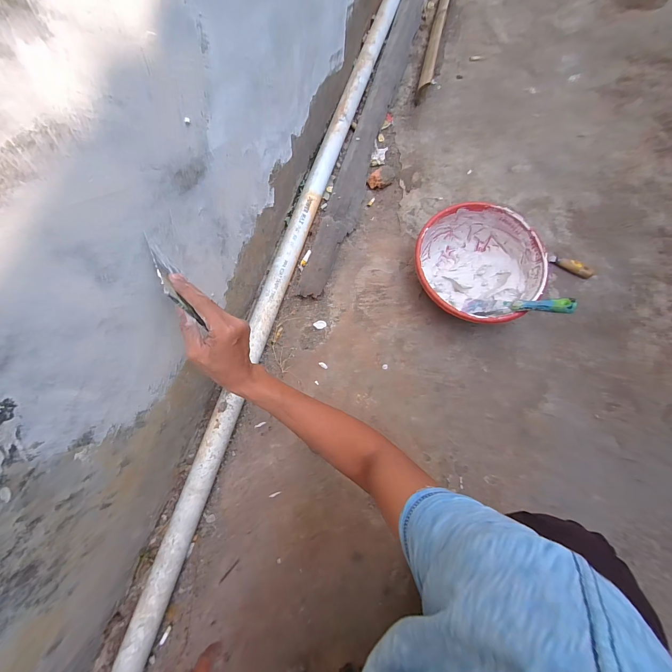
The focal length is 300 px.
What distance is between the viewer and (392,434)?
62.1 cm

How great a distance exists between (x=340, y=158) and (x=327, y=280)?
33.8 centimetres

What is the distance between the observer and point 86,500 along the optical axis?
0.374m

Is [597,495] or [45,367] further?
[597,495]

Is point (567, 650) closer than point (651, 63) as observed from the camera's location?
Yes

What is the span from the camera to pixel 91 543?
16.05 inches

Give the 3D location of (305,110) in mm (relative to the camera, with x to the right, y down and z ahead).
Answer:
(-63, -462, 621)

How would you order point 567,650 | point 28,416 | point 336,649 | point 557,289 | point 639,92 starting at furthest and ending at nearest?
point 639,92
point 557,289
point 336,649
point 28,416
point 567,650

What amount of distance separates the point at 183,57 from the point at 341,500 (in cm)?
68.3

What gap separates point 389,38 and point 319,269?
2.390 feet

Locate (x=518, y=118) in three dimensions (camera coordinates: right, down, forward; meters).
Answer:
(0.509, -0.607, 0.845)

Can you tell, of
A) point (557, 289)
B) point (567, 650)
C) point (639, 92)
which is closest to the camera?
point (567, 650)

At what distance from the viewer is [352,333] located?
2.170 feet

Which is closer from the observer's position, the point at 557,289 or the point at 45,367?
the point at 45,367

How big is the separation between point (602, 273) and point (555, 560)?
0.764 m

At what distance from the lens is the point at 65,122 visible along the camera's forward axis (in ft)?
0.759

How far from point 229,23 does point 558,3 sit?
1.216 metres

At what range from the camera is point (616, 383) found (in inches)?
25.23

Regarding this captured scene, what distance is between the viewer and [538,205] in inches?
29.30

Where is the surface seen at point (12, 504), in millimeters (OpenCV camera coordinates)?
(-305, 158, 285)

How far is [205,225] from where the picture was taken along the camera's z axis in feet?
1.404

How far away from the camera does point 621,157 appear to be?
2.592 ft

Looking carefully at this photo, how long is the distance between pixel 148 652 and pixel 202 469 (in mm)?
290
